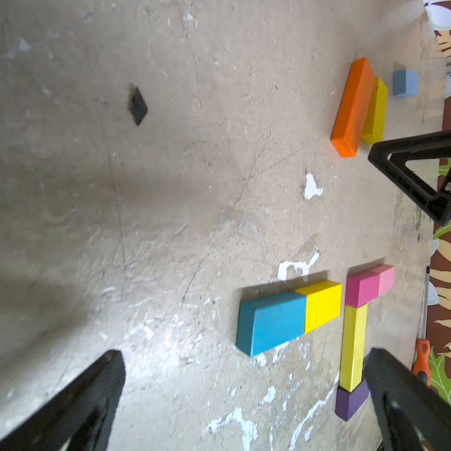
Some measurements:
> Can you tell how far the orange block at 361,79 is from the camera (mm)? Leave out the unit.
244
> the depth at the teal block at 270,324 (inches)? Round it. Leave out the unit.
7
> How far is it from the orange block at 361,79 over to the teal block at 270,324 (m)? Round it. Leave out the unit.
0.23
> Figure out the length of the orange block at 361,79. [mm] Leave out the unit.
94
